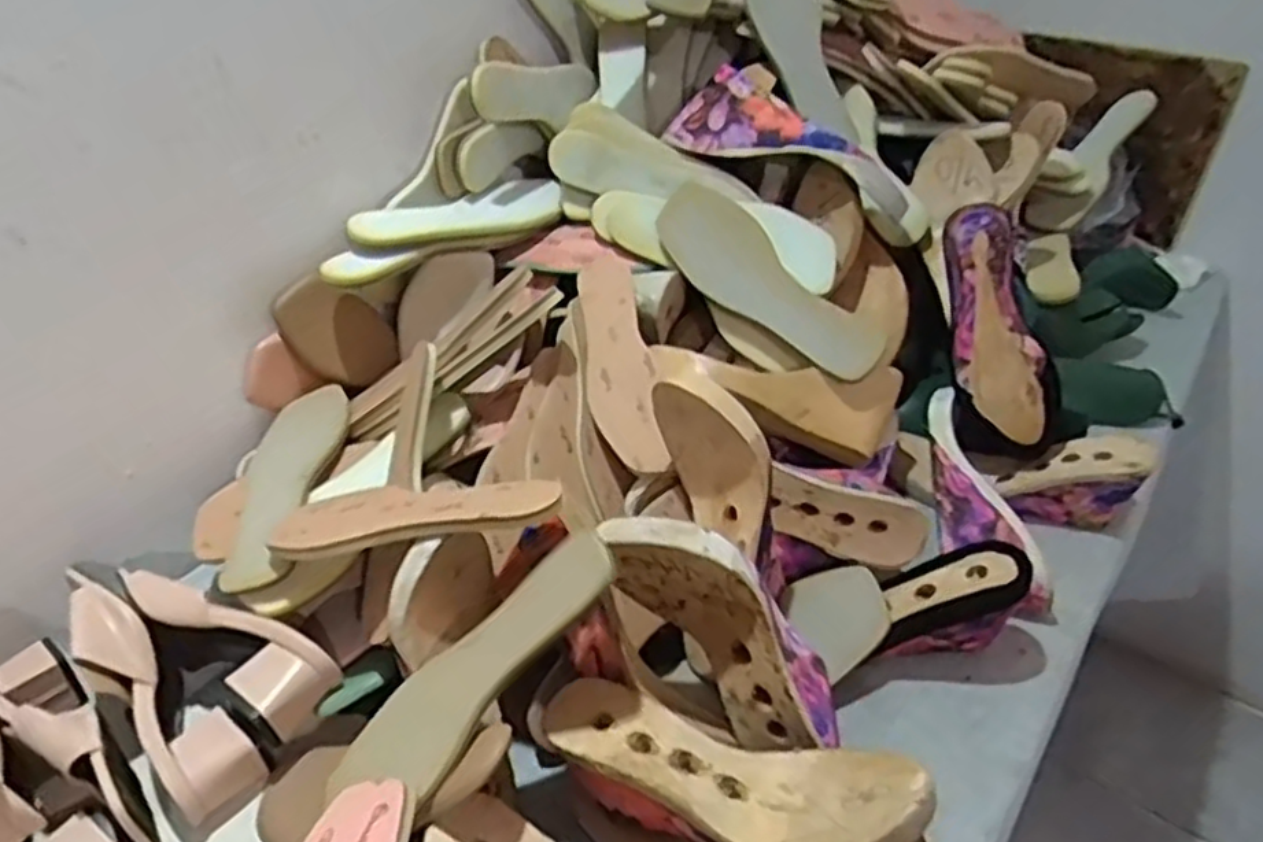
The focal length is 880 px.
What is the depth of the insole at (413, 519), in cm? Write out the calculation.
Edge pixels: (271, 534), (561, 489)
Physical size ≈ 20.5 cm
Size in pixels = √((561 - 271)² + (534 - 489)²) = 293 px
Depth = focal length × physical size / size in pixels = 880 × 20.5 / 293 = 61.6 cm
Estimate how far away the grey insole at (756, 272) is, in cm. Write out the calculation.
Edge pixels: (659, 216), (884, 353)
Physical size ≈ 24.2 cm
Size in pixels = √((884 - 659)² + (353 - 216)²) = 263 px
Depth = focal length × physical size / size in pixels = 880 × 24.2 / 263 = 81.0 cm
